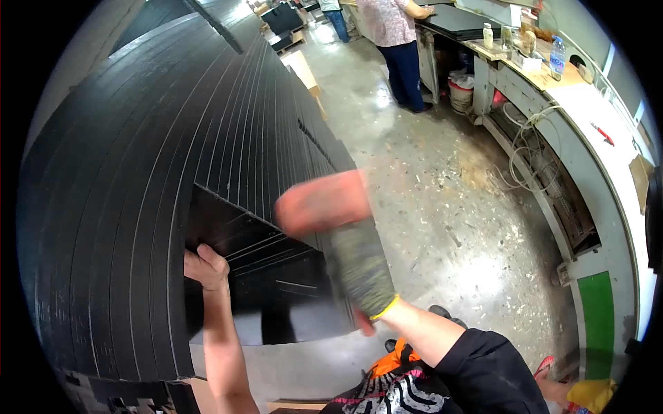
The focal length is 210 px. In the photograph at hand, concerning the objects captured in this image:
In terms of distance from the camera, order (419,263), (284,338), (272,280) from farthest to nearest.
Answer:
(419,263) > (272,280) > (284,338)

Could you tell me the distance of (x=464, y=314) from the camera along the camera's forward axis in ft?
3.434

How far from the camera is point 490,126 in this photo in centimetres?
114.9

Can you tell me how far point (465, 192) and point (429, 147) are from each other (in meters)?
0.478

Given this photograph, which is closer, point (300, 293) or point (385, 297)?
point (385, 297)

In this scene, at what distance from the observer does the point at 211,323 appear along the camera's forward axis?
0.289 meters

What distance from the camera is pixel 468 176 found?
130.3cm

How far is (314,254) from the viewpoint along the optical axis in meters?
0.400

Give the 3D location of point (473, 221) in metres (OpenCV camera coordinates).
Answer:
(0.878, 0.009, 1.192)

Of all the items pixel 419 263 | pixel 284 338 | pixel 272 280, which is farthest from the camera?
pixel 419 263

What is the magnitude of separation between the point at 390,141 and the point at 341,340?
152.9 cm

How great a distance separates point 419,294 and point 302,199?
1.229 metres

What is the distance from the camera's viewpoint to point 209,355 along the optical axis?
0.255 meters

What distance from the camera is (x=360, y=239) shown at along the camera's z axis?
27.6 cm

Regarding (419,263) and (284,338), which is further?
(419,263)

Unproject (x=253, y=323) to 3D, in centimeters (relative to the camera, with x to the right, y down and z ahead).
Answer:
(-18.5, 22.3, 39.1)

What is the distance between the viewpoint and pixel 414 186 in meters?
1.467

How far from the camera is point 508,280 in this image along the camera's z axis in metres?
0.988

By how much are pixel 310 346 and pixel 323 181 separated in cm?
140.2

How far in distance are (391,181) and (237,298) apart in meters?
1.363

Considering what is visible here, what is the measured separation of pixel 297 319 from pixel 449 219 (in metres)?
1.217

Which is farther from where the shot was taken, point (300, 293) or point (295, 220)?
point (300, 293)

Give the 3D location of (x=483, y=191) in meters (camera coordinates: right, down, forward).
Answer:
(1.000, -0.198, 1.220)
